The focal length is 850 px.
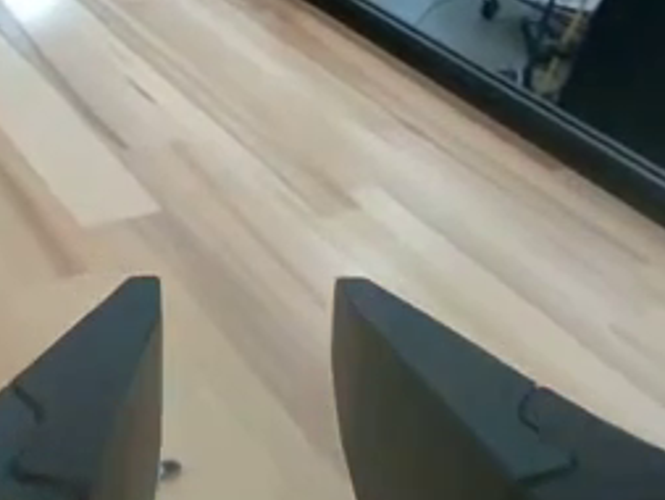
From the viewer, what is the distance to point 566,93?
2526mm

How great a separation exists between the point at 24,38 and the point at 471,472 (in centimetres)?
46.7

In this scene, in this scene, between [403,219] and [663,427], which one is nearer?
[663,427]

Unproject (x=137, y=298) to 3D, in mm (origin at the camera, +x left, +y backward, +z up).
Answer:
(22, -95, -6)

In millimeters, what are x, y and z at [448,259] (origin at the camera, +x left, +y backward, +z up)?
(-51, -411, -3)

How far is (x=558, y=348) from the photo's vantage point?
0.380 metres

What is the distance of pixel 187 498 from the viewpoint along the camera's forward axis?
0.265 meters

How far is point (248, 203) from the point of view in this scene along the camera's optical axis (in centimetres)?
40.2

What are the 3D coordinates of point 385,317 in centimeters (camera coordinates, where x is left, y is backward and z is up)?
(-0.5, -9.5, -0.7)

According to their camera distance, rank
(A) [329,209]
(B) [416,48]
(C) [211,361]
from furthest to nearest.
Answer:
(B) [416,48] → (A) [329,209] → (C) [211,361]

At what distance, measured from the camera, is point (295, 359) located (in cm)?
32.8

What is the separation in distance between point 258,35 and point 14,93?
193 millimetres

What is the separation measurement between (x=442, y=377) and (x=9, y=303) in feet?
0.846

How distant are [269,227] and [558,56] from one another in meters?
2.330

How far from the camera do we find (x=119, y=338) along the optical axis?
0.272 ft

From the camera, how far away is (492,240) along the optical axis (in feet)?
1.426

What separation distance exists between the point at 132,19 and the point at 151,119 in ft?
0.427

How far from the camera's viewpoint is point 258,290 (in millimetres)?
353

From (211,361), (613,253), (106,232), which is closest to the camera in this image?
(211,361)

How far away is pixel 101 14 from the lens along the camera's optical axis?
52.9cm

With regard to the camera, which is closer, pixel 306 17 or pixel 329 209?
pixel 329 209

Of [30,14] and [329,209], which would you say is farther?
[30,14]
